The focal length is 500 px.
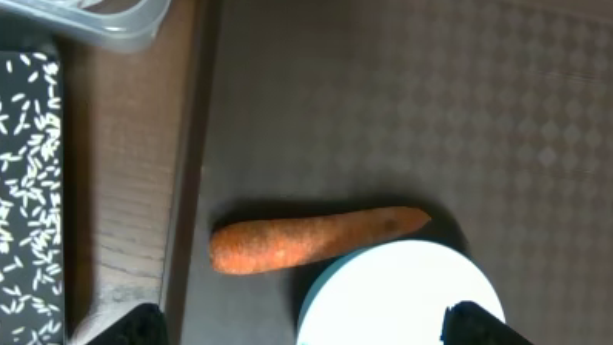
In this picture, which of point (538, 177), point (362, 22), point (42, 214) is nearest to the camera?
point (42, 214)

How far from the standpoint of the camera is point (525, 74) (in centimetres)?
33.3

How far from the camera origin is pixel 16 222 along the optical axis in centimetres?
26.0

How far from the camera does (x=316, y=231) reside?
276 mm

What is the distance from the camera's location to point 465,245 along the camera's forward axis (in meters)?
0.33

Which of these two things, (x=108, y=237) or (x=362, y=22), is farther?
(x=362, y=22)

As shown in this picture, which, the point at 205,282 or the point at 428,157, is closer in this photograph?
the point at 205,282

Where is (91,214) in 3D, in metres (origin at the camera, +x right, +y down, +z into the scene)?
(-0.117, 0.023, 0.273)

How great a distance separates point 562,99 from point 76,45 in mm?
310

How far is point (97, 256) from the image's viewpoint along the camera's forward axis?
0.27 meters

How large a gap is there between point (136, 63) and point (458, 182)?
0.21m

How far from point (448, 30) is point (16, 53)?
0.25 meters

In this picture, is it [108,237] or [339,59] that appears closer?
[108,237]

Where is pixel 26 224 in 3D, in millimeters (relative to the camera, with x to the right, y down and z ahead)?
(-147, 27, 262)

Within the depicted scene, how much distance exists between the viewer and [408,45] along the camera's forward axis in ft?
1.02

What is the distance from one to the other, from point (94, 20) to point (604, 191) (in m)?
0.34

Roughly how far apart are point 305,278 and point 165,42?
15.8cm

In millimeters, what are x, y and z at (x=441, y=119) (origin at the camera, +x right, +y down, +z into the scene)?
(86, -34, 319)

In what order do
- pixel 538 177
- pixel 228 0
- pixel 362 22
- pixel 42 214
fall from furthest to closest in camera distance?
1. pixel 538 177
2. pixel 362 22
3. pixel 228 0
4. pixel 42 214

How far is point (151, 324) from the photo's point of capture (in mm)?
87

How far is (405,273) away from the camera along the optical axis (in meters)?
0.31

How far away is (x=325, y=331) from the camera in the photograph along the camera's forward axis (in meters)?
0.30

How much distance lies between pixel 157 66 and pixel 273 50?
2.62 inches
